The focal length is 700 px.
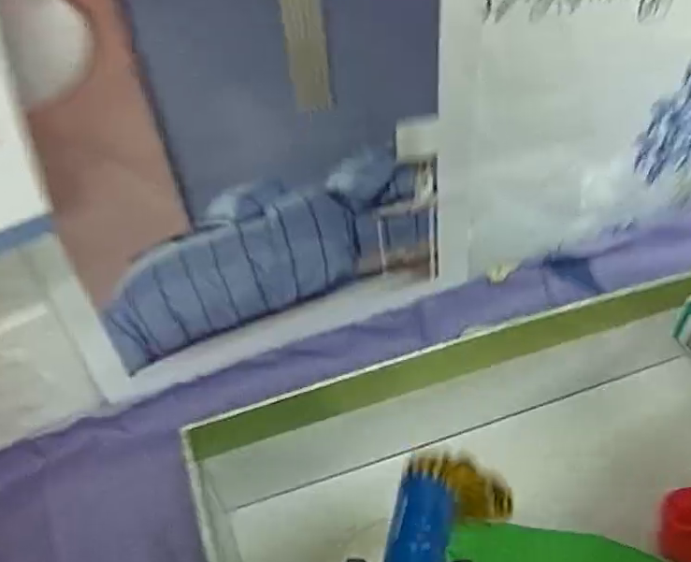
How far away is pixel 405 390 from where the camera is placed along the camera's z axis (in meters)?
0.30

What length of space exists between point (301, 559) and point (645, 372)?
0.21 m

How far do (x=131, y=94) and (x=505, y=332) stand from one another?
18.6 cm

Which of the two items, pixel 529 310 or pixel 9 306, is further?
pixel 529 310

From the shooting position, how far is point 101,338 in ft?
1.08

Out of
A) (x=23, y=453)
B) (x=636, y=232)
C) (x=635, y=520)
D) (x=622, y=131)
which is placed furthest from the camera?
(x=636, y=232)

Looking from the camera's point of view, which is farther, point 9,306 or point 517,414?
point 517,414

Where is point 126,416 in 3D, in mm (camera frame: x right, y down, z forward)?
(-116, 67, 350)

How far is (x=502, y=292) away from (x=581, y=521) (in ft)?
0.48

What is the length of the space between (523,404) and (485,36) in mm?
181

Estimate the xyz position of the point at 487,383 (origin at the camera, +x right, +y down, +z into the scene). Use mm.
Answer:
(66, 47, 317)

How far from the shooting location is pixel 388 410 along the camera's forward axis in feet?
1.00

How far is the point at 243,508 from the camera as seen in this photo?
12.40 inches

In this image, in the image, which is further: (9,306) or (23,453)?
(23,453)

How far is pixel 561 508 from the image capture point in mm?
301

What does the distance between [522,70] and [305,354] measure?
0.18 meters

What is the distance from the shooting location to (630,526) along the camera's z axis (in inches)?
11.29

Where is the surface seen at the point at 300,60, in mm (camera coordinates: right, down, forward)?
(-19, -87, 266)

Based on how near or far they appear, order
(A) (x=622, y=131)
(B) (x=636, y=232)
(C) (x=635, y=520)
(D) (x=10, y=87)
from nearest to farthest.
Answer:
1. (D) (x=10, y=87)
2. (C) (x=635, y=520)
3. (A) (x=622, y=131)
4. (B) (x=636, y=232)

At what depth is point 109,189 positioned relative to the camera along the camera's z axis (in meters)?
0.28

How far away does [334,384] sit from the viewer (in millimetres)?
284

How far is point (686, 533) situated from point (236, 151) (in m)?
0.25

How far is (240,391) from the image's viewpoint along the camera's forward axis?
14.15 inches
